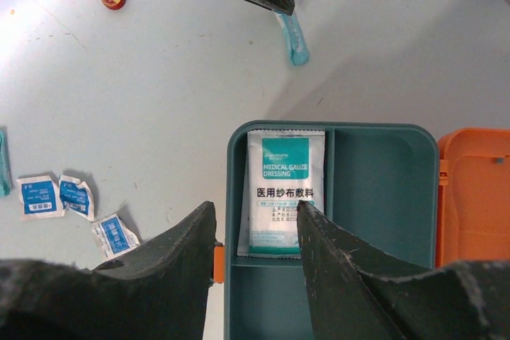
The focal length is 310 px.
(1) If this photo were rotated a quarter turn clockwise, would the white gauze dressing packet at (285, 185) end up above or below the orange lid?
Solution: Above.
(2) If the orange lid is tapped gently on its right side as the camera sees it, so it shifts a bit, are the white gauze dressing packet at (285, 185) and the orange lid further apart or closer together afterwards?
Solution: Closer together.
